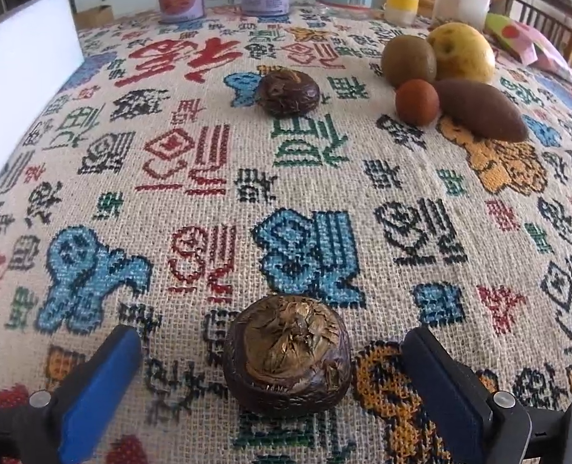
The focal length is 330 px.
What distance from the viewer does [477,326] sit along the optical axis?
0.114m

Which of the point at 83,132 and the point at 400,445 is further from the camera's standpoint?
the point at 83,132

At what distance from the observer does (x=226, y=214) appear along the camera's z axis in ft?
0.487

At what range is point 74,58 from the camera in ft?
0.857

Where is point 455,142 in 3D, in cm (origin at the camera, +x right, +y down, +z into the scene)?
(11.5, -6.1, 19.4)

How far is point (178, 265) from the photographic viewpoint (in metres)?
0.130

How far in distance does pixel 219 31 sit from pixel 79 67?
165mm

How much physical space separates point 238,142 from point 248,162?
0.75 inches

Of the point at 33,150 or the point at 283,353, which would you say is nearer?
the point at 283,353

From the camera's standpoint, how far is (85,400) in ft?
0.209

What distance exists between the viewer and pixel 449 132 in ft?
0.660

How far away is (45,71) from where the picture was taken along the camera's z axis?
21.2 cm

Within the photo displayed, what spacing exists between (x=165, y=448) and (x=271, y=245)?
9.1 centimetres

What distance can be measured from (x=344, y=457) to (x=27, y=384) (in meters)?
0.125

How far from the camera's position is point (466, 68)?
21.0 centimetres

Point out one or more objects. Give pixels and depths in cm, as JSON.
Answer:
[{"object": "yellow fruit", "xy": [464, 52], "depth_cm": 20.5}, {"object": "patterned tablecloth", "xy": [189, 165], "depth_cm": 16.9}, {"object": "kiwi", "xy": [408, 60], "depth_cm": 21.2}, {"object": "sweet potato", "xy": [482, 110], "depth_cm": 18.5}, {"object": "dark brown wrinkled fruit", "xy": [287, 354], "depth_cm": 8.5}, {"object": "small orange fruit", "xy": [417, 101], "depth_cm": 18.6}]

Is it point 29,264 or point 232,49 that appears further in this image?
point 232,49

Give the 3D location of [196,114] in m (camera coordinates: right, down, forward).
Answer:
(-0.059, -0.080, 0.203)
